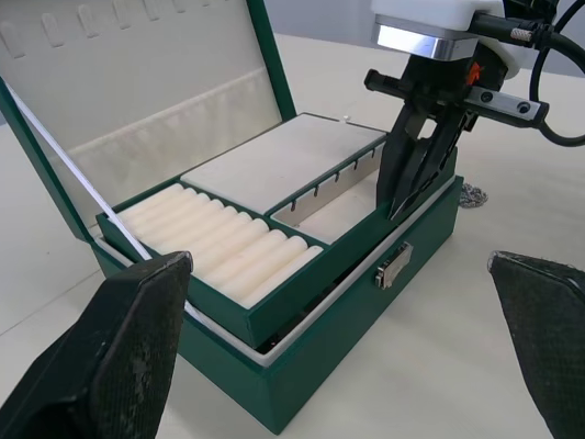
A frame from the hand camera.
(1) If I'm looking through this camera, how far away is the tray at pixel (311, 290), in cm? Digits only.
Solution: 22.3
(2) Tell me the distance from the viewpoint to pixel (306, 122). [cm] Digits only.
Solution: 37.7
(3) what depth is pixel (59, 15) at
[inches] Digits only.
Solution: 10.6
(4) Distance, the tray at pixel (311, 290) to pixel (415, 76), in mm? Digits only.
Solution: 132
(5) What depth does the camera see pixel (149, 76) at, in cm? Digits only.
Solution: 31.7
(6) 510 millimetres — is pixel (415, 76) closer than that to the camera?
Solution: Yes
